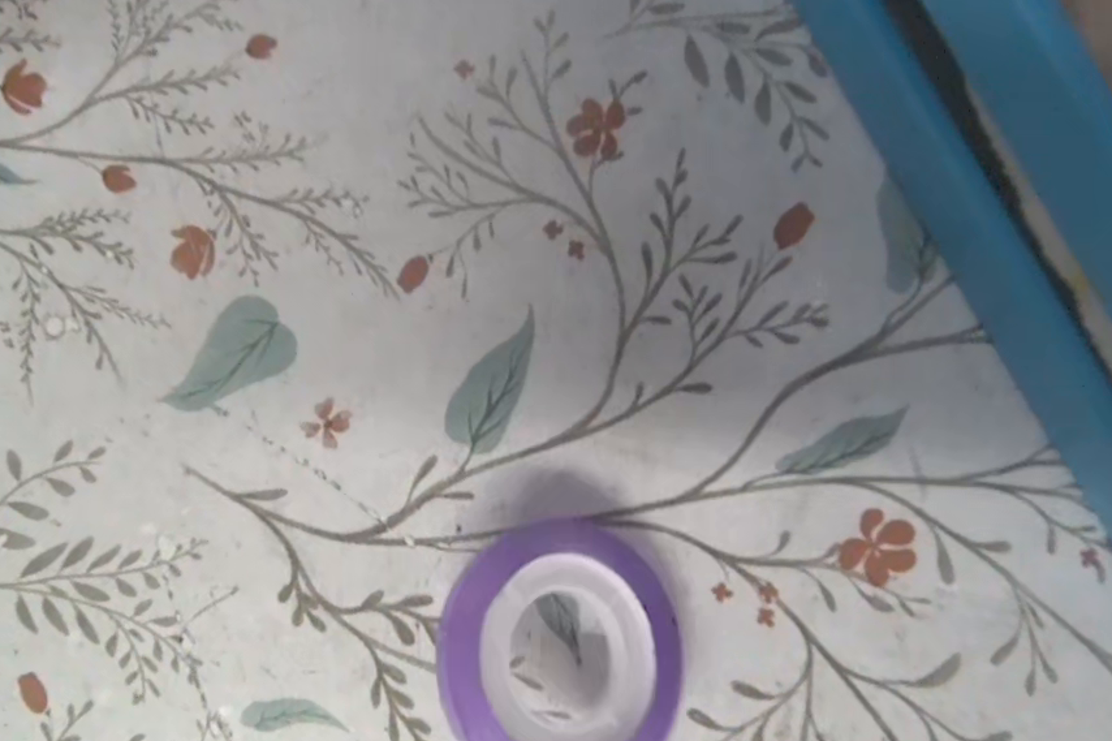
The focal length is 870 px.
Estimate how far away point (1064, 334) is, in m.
0.167
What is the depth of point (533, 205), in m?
0.199
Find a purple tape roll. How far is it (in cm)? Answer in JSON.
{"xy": [567, 564], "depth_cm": 19.8}
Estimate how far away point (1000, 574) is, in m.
0.190
